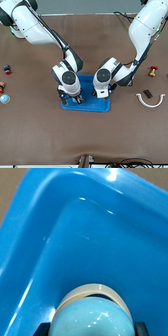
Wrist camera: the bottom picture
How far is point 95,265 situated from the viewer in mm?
162

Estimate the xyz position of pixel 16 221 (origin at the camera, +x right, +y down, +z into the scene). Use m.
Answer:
(-0.040, -0.018, 0.133)

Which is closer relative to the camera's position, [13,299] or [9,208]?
[9,208]

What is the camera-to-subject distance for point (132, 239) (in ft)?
0.508

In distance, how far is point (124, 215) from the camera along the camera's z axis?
0.151 meters

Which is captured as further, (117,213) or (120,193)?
(117,213)

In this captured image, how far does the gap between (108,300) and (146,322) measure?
4.6 cm

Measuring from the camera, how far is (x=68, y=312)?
0.433ft

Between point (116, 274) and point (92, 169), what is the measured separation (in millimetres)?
77

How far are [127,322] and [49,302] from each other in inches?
2.64

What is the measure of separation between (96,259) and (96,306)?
0.136 feet

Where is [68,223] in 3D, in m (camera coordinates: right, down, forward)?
(-0.011, -0.022, 0.160)

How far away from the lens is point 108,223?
0.156 metres

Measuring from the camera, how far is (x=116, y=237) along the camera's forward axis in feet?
0.514

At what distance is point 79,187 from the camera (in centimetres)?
14.1

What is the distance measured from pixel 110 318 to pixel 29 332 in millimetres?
81

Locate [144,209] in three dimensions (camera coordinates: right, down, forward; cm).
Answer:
(3.6, -2.5, 12.5)

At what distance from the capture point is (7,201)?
0.167 m

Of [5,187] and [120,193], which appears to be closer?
[120,193]

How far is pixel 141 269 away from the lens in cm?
15.7

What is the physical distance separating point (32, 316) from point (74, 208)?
0.303 feet
